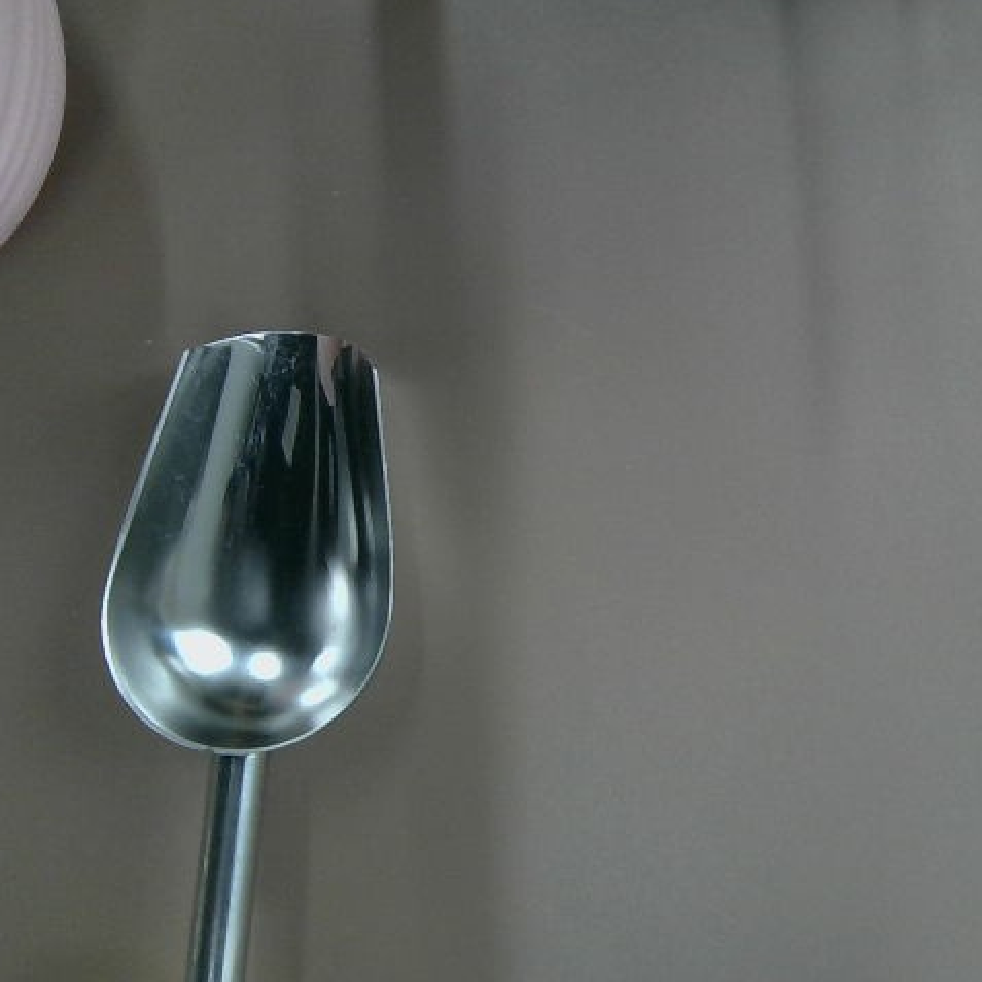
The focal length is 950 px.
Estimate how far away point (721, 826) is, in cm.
36.1
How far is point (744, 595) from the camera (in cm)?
35.7
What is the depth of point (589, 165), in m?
0.350
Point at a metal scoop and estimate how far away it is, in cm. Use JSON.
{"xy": [248, 573], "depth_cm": 32.1}
